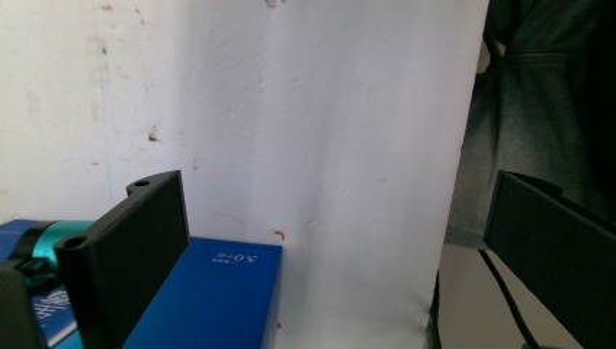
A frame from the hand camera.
Is the distance from the camera to the box near 209,298 smaller than the distance from the camera to the spot at 544,53? Return JSON.
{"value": true}
Find the real distance, not the image one, between the box near 209,298 and the spot at 345,159. Use inches. No need to be exact. Return JSON.
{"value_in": 6}
Distance of the spot at 38,214 from camera < 4.8 in? Return JSON.
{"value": false}
Which one is more in the foreground, the spot at 378,290 or the spot at 484,102? Return JSON.
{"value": "spot at 378,290"}
Next, the distance between the spot at 484,102 and the spot at 378,290. Use inches. No need to be exact. Return JSON.
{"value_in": 10}
I need the actual distance from the spot at 544,53 to the spot at 9,240, not the on-screen one. Use inches. No need to be exact. Return JSON.
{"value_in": 21}
